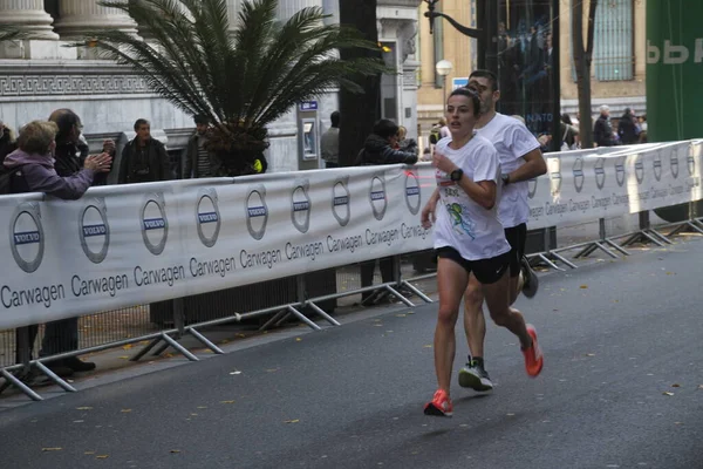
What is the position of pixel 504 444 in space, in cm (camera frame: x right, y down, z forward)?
(77, 106, 798)

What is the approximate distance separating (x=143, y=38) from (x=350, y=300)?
10.4 meters

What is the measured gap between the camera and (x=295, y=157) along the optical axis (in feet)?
103

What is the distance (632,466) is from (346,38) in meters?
8.78

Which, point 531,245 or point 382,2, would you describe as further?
point 382,2

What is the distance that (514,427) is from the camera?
27.7 feet

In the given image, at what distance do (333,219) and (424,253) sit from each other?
2558 millimetres

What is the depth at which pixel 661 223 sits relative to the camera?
22.9 metres

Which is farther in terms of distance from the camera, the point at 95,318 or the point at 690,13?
the point at 690,13

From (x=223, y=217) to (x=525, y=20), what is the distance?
1076 cm

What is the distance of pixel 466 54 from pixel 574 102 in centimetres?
600

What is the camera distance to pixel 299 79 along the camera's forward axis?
617 inches

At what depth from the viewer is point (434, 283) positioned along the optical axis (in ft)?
55.5

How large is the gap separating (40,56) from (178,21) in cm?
928

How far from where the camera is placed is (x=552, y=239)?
60.4ft

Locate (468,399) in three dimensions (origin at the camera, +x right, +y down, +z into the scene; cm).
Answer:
(69, 97, 937)

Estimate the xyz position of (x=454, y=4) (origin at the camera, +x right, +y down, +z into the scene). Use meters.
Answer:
(3.90, -8.77, 60.47)

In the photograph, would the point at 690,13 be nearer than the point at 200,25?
No

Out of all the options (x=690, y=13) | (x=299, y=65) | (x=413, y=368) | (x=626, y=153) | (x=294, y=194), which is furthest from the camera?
(x=690, y=13)

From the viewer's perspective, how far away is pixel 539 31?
859 inches

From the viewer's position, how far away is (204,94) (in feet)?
51.2

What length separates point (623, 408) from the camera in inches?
350

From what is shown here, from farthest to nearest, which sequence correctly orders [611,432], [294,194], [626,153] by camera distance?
[626,153] > [294,194] > [611,432]
